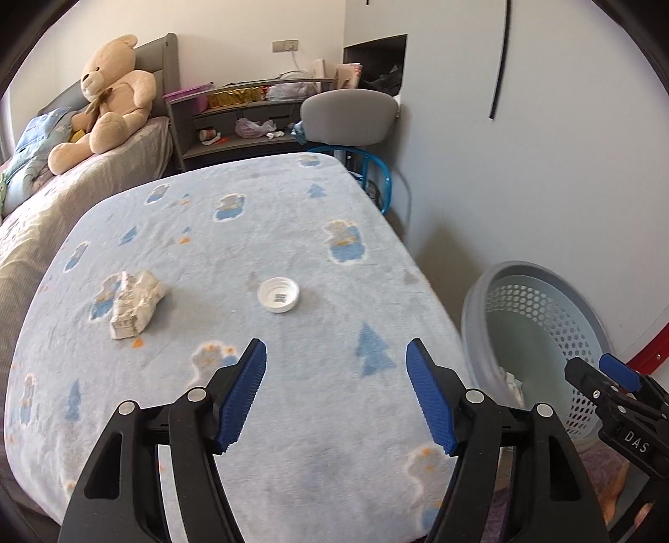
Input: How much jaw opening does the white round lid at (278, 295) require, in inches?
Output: ~1.8 inches.
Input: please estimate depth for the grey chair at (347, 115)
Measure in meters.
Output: ~0.742 meters.
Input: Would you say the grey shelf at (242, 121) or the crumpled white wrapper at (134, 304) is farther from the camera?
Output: The grey shelf.
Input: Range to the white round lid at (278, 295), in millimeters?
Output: ~264 millimeters.
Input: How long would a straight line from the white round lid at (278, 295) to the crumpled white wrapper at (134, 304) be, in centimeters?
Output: ~16.3 centimeters.
